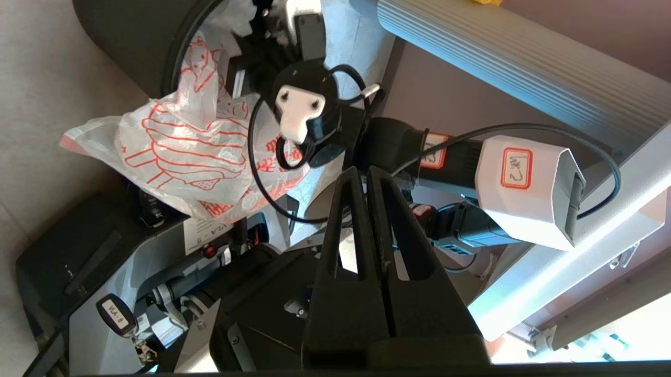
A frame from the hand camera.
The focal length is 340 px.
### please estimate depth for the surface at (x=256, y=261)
I'd estimate 0.576 m.

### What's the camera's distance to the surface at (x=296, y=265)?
The camera is 0.528 m from the surface at (x=296, y=265).

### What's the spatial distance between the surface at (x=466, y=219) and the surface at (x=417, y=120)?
Roughly 0.927 m in a straight line.

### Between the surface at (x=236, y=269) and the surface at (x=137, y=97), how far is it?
About 0.373 m, straight-line.

